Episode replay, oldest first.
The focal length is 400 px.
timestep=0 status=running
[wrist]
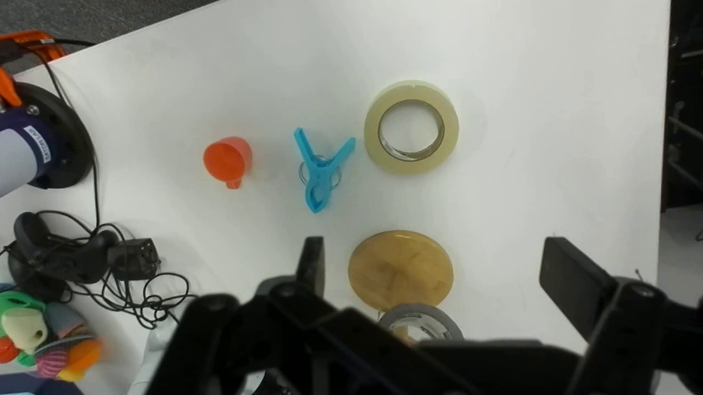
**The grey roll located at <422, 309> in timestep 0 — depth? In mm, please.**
442

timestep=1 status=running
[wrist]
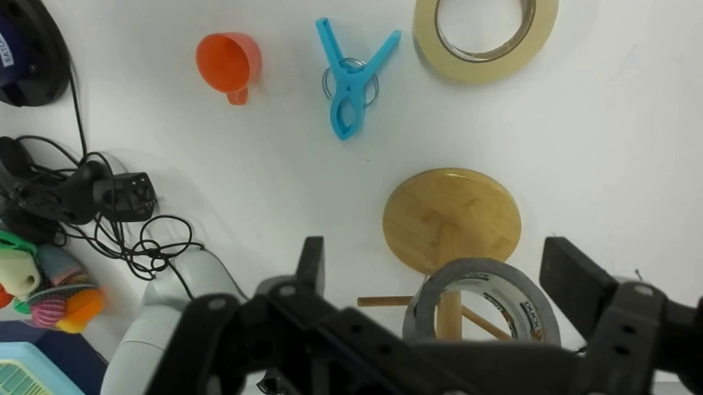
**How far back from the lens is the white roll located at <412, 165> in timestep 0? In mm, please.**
528

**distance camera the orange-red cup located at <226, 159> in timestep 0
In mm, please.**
530

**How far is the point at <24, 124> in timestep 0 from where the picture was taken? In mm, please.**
552

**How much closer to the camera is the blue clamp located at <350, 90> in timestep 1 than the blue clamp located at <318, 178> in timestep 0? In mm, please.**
141

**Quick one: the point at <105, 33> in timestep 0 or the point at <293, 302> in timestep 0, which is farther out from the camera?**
point at <105, 33> in timestep 0

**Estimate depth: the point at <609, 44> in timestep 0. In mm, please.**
443

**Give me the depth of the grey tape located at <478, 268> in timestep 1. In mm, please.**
296

